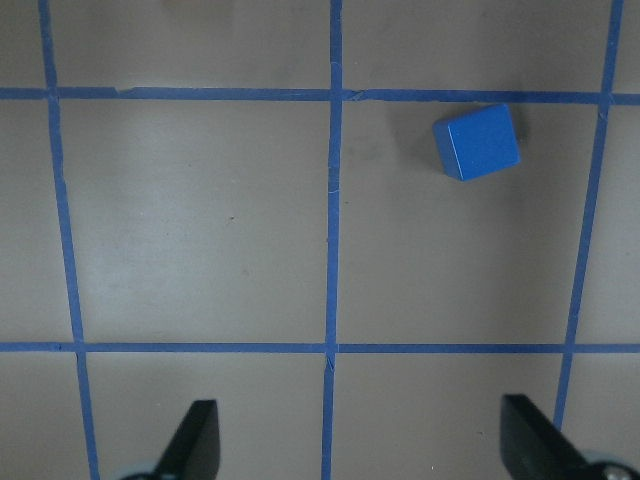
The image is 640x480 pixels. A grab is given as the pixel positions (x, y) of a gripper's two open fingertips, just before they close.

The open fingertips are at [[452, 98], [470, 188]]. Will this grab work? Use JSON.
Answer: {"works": true}

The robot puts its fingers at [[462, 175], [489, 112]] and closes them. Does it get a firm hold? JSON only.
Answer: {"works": false, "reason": "too_narrow"}

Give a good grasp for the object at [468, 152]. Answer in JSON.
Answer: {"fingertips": [[420, 149], [523, 134]]}

